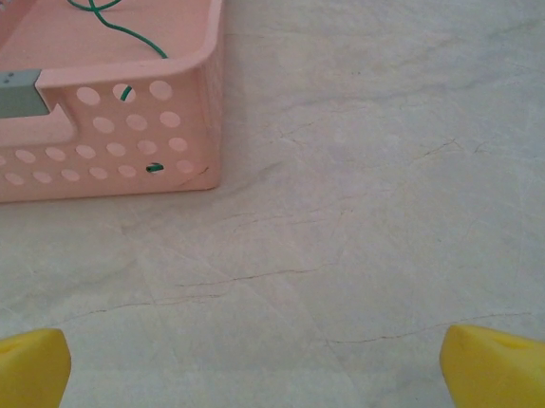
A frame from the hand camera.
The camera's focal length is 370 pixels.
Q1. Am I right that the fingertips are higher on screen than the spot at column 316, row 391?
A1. Yes.

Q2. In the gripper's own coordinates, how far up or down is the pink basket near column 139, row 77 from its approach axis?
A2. 55 millimetres up.

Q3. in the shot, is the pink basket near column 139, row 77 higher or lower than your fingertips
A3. Higher.

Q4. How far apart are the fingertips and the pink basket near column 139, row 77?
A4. 99 millimetres.

